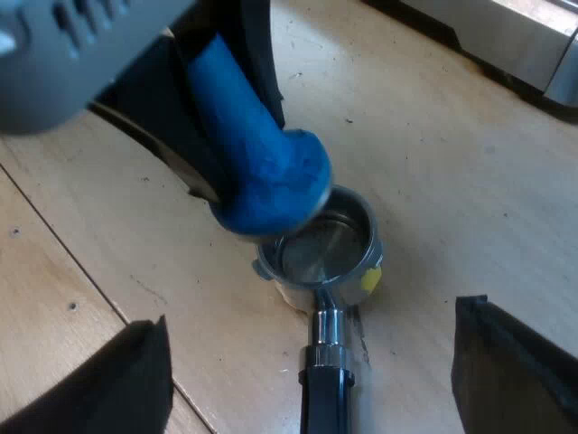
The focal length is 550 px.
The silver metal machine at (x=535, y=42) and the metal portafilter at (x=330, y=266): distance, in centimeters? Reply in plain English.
That's roughly 15.8 cm.
